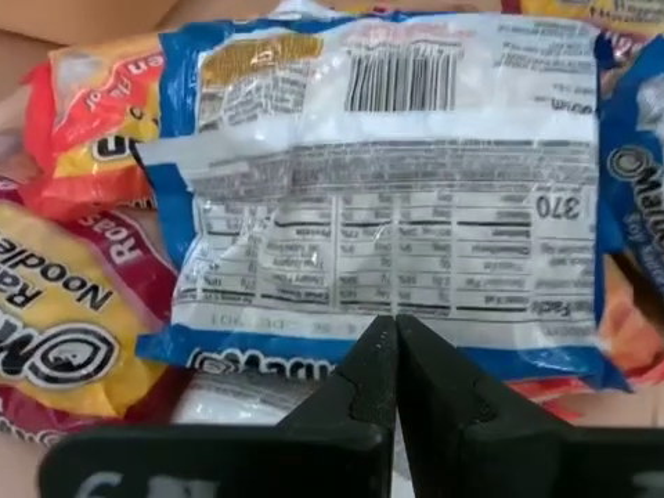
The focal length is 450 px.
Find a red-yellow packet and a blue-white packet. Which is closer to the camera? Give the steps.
Red-yellow packet: at (91, 109), depth ≈ 17.5 cm
Blue-white packet: at (448, 251), depth ≈ 11.8 cm
Compare the depths: 11.8 < 17.5
Answer: blue-white packet
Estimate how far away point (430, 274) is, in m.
0.12
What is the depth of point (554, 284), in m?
0.12
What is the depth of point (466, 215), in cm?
11.9
